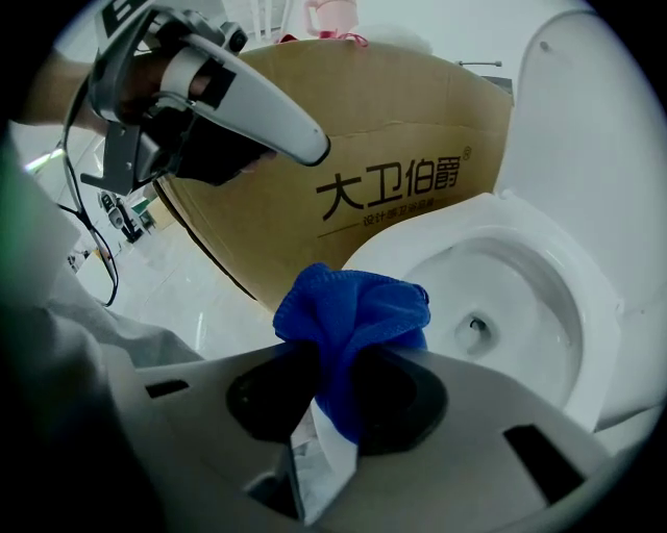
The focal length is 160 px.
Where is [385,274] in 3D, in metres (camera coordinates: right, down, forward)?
(0.051, 0.013, 0.162)

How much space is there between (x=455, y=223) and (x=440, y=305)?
16.9cm

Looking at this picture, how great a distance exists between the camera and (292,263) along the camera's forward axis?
0.33 m

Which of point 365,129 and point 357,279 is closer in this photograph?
point 357,279

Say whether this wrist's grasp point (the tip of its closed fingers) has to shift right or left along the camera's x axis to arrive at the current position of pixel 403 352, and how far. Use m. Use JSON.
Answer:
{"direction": "right", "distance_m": 0.042}

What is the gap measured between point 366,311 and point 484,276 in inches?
12.96

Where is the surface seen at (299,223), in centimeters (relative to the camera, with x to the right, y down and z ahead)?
(-6.7, -7.0, 27.2)

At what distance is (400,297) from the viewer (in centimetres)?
10.6

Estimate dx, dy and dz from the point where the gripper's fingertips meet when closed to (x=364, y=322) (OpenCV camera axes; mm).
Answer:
(25, -14, -8)

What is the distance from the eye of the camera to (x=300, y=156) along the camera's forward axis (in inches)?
3.27

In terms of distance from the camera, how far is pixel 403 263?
16.8 cm

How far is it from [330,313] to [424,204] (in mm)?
360

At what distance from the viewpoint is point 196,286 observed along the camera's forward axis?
0.78 meters

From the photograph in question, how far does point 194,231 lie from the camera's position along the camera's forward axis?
0.690 feet

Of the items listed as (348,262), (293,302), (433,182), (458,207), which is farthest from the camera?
(433,182)

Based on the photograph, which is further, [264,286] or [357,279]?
[264,286]

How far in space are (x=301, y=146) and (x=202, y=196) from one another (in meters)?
0.21

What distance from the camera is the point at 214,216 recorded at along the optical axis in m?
0.21

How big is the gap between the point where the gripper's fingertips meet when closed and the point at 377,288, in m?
0.05

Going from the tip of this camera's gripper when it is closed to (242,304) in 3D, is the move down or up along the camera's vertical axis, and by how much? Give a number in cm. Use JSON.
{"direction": "down", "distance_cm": 15.1}

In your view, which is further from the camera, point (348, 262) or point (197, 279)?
point (197, 279)

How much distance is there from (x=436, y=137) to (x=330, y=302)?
0.36 m

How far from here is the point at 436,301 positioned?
0.897 ft

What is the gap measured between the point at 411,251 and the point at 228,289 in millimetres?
889

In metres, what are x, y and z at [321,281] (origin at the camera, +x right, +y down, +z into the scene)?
(-0.011, 0.013, 0.106)

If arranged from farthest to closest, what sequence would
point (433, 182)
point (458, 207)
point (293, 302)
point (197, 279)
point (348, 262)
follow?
point (197, 279)
point (433, 182)
point (458, 207)
point (348, 262)
point (293, 302)

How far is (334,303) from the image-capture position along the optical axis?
101mm
